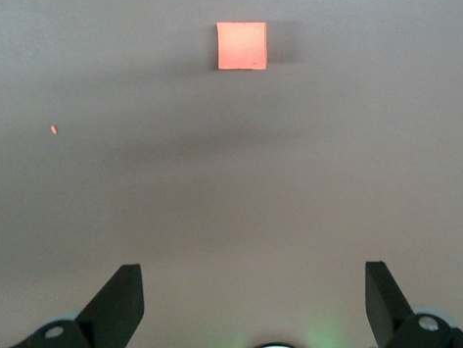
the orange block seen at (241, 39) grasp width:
6.3 centimeters
